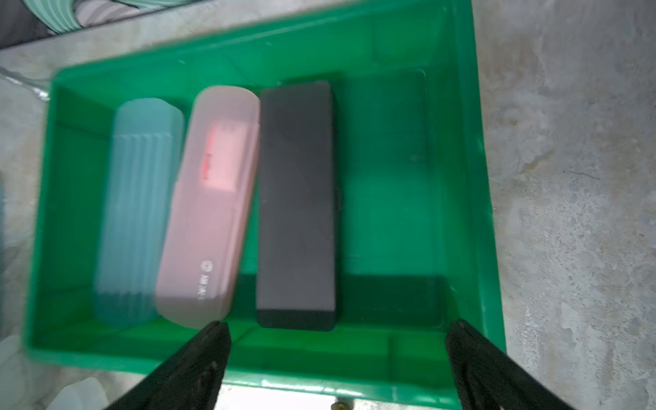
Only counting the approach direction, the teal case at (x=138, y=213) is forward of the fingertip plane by 6 inches.
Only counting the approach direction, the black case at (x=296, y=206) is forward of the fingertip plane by 4 inches.
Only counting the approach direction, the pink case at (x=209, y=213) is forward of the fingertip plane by 5 inches.
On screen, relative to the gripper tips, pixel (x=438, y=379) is lower.
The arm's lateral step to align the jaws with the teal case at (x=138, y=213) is 8 inches to the left.
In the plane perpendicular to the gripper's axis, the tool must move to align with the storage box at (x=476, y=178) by 3 inches to the right and 2 inches up.
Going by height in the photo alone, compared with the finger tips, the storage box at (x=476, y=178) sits higher.
